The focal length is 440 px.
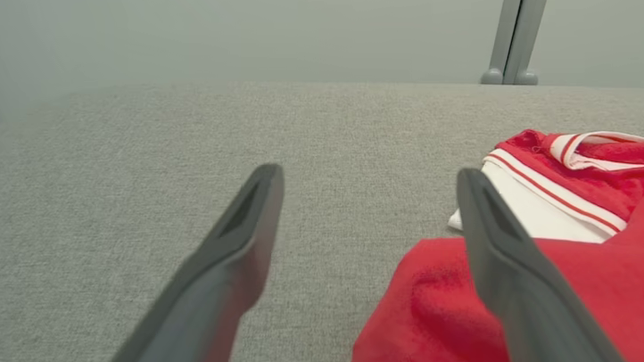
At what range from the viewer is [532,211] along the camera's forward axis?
0.258 m

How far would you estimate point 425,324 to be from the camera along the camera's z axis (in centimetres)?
17.7

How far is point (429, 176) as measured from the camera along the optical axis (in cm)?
29.9

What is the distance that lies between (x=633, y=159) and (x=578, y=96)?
6.13 inches

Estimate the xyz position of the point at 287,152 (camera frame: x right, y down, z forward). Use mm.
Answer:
(-25, -21, 328)

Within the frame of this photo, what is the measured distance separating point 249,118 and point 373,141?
0.111m

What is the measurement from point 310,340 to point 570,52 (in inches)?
30.48

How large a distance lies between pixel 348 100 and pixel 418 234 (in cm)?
18.4

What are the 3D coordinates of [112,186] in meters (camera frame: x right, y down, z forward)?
(-0.142, 0.004, 0.307)

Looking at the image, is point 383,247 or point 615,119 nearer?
point 383,247

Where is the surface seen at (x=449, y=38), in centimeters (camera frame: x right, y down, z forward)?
(22.7, -25.4, 74.9)

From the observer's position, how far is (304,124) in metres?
0.364

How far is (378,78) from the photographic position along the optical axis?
2.623 feet

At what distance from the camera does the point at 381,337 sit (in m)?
0.176

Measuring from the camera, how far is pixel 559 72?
775 millimetres

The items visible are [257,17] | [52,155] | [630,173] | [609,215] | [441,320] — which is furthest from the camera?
[257,17]

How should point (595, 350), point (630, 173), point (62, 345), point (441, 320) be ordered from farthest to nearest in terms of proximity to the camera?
point (630, 173), point (62, 345), point (441, 320), point (595, 350)

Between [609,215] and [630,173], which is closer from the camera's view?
[609,215]

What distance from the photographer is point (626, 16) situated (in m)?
0.703

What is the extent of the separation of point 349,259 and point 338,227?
2.5 centimetres

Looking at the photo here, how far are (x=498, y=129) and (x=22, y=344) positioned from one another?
0.341m

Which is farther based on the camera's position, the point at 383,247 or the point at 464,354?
the point at 383,247

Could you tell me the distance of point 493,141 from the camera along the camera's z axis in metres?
0.336
